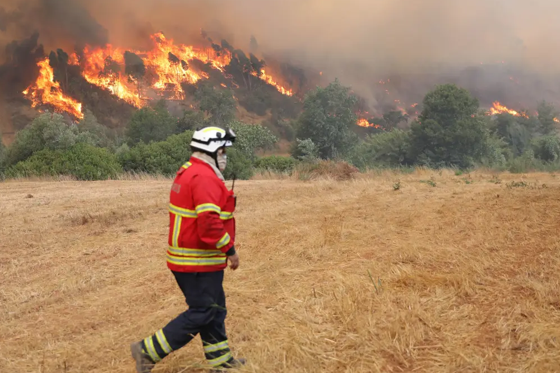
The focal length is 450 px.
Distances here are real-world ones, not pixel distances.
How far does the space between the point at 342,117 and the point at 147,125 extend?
80.6 feet

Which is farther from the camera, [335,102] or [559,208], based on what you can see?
[335,102]

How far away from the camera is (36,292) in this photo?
6513 millimetres

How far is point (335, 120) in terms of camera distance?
181ft

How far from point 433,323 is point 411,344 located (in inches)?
20.8

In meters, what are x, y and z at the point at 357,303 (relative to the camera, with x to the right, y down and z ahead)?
(0.85, 1.29, 5.09)

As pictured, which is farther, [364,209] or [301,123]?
[301,123]

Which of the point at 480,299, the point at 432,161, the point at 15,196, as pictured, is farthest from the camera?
the point at 432,161

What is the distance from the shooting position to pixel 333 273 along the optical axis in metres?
6.25

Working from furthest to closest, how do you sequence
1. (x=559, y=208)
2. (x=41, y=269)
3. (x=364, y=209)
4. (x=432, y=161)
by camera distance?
1. (x=432, y=161)
2. (x=364, y=209)
3. (x=559, y=208)
4. (x=41, y=269)

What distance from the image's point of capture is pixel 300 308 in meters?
5.16

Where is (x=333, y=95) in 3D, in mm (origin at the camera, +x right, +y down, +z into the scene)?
(6477, -11146, 55596)

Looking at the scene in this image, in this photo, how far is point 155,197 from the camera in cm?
1432

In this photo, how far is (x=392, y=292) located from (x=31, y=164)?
74.4ft

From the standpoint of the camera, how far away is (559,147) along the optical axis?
46.4m

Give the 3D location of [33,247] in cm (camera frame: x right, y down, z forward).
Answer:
(-488, 121, 883)

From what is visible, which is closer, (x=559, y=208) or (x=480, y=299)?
(x=480, y=299)

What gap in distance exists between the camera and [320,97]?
185 ft

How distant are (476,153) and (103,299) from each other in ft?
151

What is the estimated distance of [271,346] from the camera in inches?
167

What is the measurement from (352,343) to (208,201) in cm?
187

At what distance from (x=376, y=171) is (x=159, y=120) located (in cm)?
4287

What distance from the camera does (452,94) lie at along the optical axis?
4681cm
